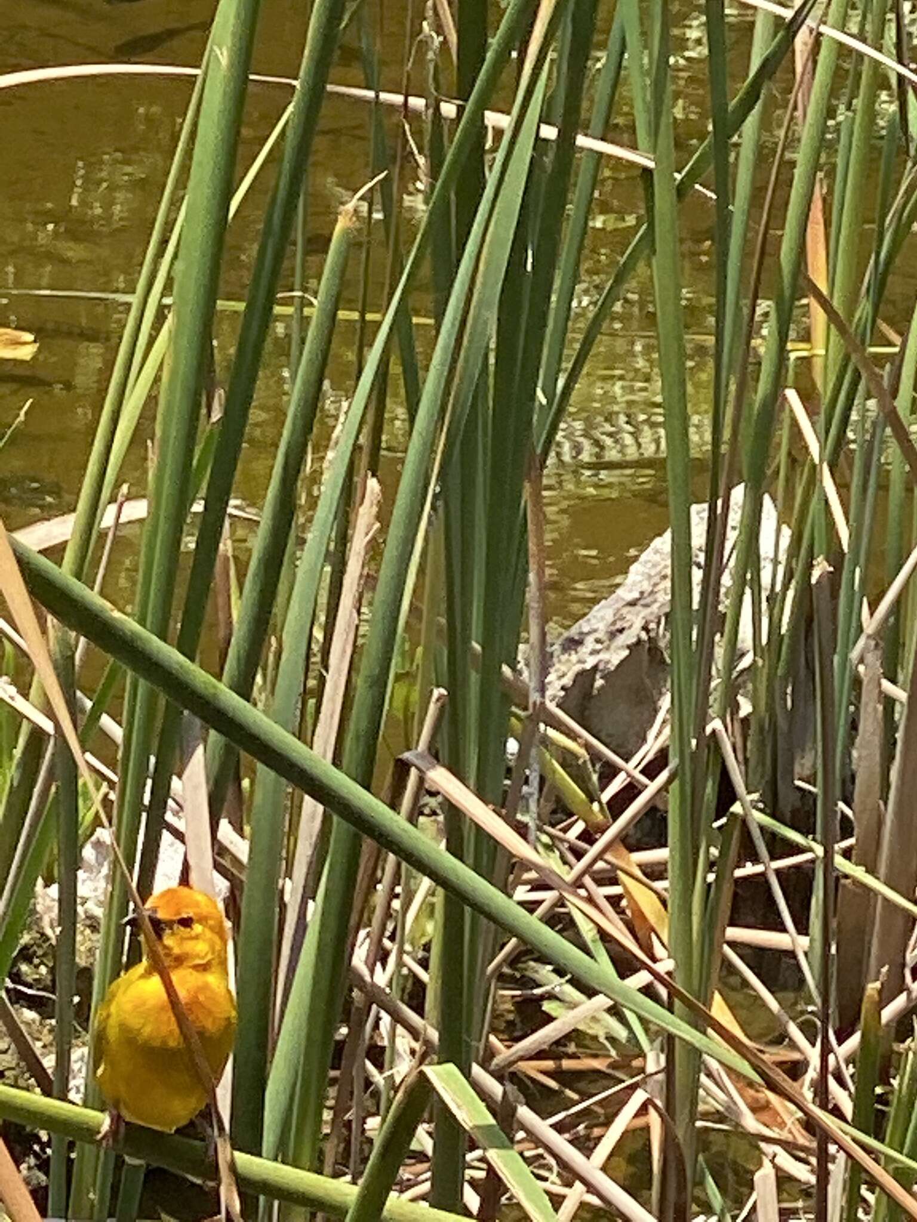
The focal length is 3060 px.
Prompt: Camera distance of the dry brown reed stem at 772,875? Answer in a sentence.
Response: Measured from the camera, the dry brown reed stem at 772,875 is 145.6 cm away.

